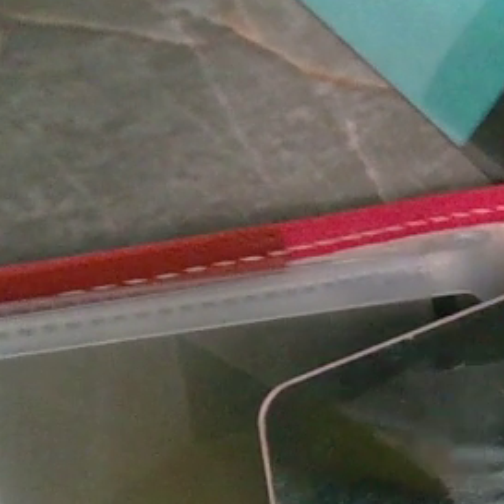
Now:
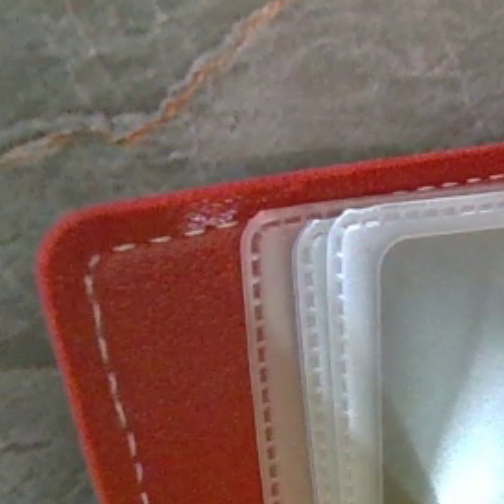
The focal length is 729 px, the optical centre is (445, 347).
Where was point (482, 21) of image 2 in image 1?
[108, 144]
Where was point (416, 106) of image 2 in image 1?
[49, 244]
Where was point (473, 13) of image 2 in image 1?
[94, 138]
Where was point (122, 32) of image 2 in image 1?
out of view
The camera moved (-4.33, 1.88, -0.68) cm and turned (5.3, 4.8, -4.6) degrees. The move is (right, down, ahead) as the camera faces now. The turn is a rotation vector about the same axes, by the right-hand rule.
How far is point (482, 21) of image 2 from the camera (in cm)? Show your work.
Match in image 1: (108, 144)
Lens distortion: small
Corrected for the turn = (108, 144) rotated by (-5.3, -4.8, 4.6) degrees = (55, 179)
Parallax in x = 55 - 482 = -427 px
Pixels from centre = 55 - 445 = -390 px
Depth = (focal length * move right - pixels from centre * move ahead) / parallax = (729 * (-4.33) - (-390) * (-0.68)) / (-427) = (-3156.57 - 265.2) / (-427) = -3421.77 / (-427) = 8.0 cm
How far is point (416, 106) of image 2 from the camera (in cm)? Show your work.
Match in image 1: (49, 244)
Lens distortion: small
Corrected for the turn = (49, 244) rotated by (-5.3, -4.8, 4.6) degrees = (-22, 274)
Parallax in x = -22 - 416 = -438 px
Pixels from centre = -22 - 445 = -467 px
Depth = (focal length * move right - pixels from centre * move ahead) / parallax = (729 * (-4.33) - (-467) * (-0.68)) / (-438) = (-3156.57 - 317.56) / (-438) = -3474.13 / (-438) = 7.9 cm
